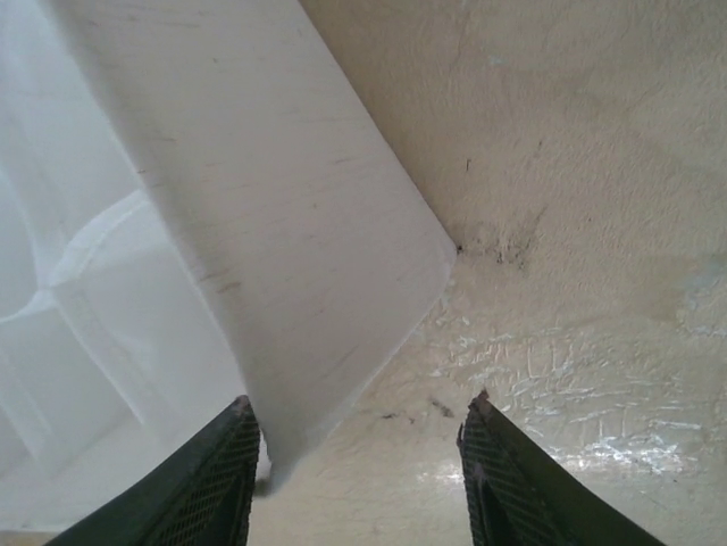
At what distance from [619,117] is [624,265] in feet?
0.152

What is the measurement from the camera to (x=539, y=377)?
0.168m

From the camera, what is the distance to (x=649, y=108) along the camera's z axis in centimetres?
13.1

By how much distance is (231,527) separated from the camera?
8.1 cm

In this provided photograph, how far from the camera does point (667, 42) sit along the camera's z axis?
0.125 meters

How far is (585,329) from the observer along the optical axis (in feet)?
0.510

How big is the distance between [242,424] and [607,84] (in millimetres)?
138

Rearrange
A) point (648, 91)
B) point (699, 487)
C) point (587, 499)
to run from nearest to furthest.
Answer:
point (587, 499) → point (648, 91) → point (699, 487)

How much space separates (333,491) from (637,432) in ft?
0.490

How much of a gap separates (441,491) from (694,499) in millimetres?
95

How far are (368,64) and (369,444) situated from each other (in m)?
0.168

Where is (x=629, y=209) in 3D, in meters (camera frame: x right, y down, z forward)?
(0.085, -0.019, 0.140)

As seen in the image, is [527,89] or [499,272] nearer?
[527,89]

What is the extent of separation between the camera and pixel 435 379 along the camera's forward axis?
189 mm

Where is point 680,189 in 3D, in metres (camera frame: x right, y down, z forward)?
(0.096, -0.024, 0.132)

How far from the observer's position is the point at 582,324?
6.13 inches

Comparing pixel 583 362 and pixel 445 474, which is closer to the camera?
pixel 583 362

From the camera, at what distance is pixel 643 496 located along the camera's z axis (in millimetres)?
162

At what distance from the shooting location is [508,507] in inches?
2.82

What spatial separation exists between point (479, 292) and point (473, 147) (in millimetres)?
54

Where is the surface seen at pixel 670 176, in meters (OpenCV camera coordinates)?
(0.093, -0.028, 0.133)

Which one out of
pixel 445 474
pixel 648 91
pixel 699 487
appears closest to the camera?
pixel 648 91

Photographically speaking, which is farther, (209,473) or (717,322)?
(717,322)
